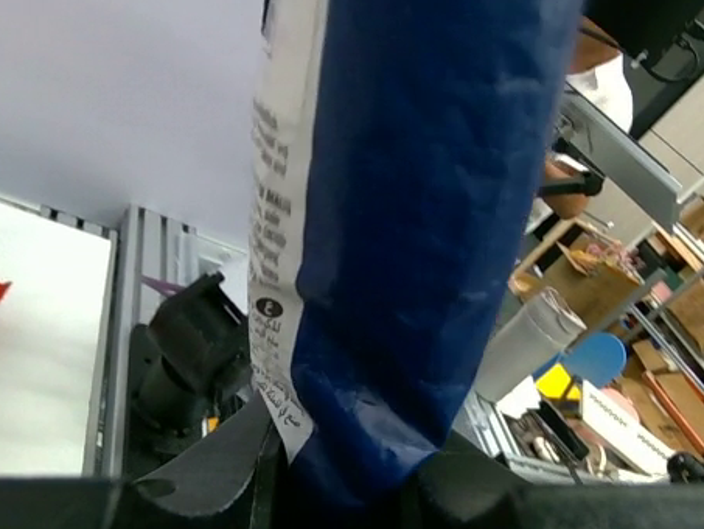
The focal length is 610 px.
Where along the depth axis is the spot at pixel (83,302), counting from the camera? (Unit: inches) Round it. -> 24 inches
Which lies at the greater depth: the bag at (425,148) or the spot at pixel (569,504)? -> The bag at (425,148)
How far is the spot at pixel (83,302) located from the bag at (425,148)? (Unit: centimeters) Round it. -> 60 centimeters
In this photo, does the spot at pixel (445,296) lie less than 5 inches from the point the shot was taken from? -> Yes
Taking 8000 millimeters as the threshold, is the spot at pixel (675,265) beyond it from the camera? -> No
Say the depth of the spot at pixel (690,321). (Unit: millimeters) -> 3211 millimeters
